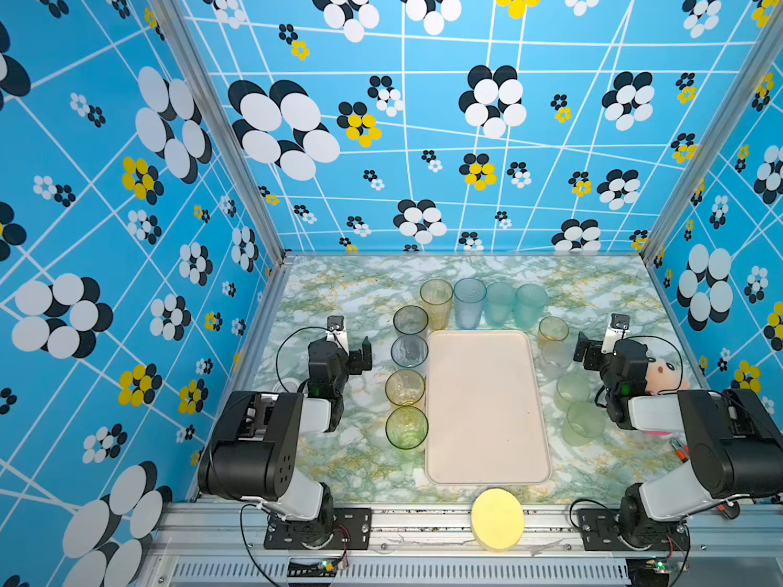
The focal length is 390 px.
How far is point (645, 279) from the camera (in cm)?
116.5
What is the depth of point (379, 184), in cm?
108.3
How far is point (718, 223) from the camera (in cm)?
96.1
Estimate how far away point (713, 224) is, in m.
0.979
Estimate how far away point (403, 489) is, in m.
0.803
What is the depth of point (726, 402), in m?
0.527
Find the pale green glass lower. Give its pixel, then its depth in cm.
(583, 421), 88.8 cm
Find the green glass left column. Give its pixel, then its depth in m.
(407, 428), 0.844 m
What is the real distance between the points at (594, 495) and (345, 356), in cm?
59.6
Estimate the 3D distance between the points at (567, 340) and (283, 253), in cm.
91.3
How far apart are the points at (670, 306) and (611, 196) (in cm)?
37.9
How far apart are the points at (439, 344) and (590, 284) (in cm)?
49.3
